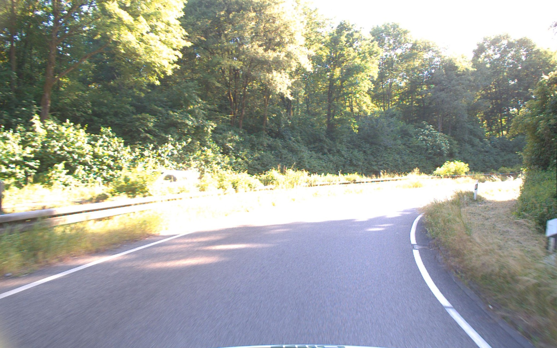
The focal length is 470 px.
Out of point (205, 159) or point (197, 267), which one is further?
point (205, 159)

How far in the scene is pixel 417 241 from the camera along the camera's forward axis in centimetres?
1095

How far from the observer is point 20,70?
32274 millimetres

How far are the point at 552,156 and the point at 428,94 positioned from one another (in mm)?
42068

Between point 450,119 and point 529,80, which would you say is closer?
point 450,119

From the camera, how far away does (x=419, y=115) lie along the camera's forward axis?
68881 millimetres

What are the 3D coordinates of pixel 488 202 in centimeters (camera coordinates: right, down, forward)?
(1003, 146, 2291)

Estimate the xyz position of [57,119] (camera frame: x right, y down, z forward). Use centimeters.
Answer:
(-1260, -273, 2615)

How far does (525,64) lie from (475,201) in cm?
6435

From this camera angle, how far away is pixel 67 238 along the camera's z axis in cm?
746

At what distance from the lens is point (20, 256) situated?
21.4ft

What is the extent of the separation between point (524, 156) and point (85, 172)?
24.2 m

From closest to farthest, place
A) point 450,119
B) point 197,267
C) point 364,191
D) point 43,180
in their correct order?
point 197,267
point 43,180
point 364,191
point 450,119

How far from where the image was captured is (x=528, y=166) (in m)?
25.8

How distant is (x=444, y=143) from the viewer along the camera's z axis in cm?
6153

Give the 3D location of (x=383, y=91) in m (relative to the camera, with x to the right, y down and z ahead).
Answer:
(14.57, -11.07, 67.97)

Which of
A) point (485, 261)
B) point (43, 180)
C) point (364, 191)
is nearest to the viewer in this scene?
point (485, 261)

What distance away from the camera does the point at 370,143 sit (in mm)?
53714

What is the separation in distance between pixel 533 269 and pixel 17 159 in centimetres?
2668

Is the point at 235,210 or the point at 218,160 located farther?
the point at 218,160

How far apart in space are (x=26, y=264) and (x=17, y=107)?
25.4 meters

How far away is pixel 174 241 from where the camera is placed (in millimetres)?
9649

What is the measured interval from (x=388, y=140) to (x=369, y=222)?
139ft
